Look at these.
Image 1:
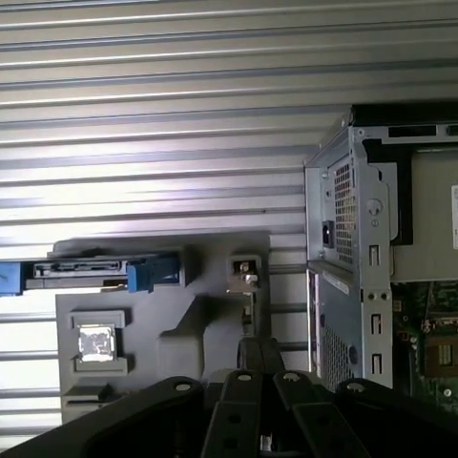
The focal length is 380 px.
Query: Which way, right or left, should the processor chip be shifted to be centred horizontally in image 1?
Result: Right
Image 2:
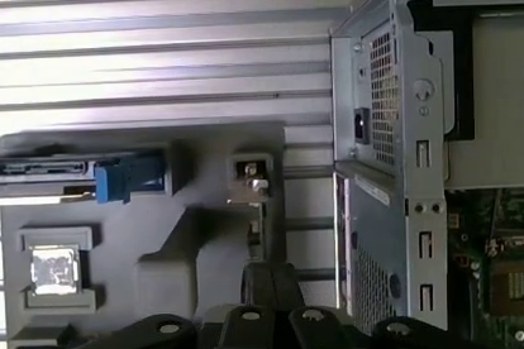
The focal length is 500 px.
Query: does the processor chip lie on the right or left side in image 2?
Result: Left
